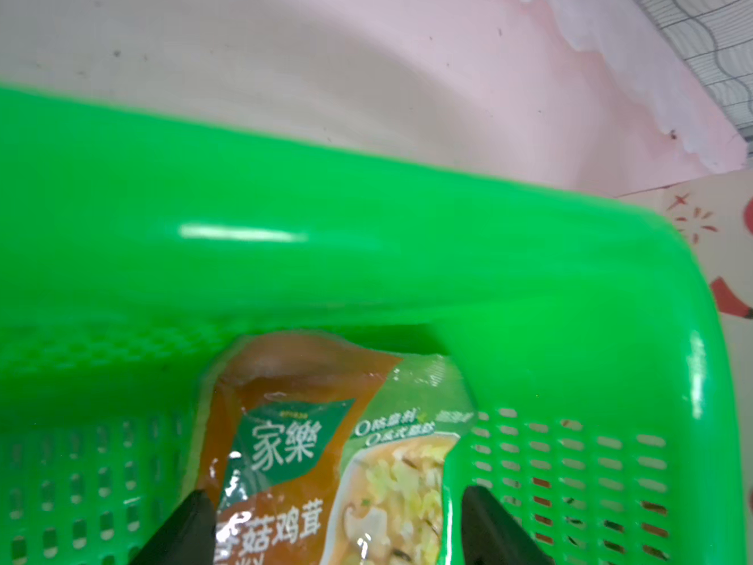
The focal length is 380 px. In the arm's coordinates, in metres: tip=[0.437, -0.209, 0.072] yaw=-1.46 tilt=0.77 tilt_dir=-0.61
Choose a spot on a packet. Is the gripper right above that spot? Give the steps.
Packet: at (331, 424)
Spot straight below the gripper: (294, 476)
Error right in the image: about 0.012 m
Error up in the image: about 0.014 m
Image right, in the arm's axes = (cos(yaw), sin(yaw)) = (cos(-1.46), sin(-1.46)) = (0.111, -0.994)
Image up, in the arm's axes = (-sin(yaw), cos(yaw)) = (0.994, 0.111)
Move = error right * image right + error up * image up = 0.012 * (0.111, -0.994) + 0.014 * (0.994, 0.111) = (0.015, -0.010) m
Target = tip + move = (0.437, -0.209) + (0.015, -0.010) = (0.452, -0.219) m
Length of the move = sqrt(0.015^2 + (-0.010)^2) = 0.018 m
Lined up (within 0.02 m)? 0.018 < 0.02, so yes
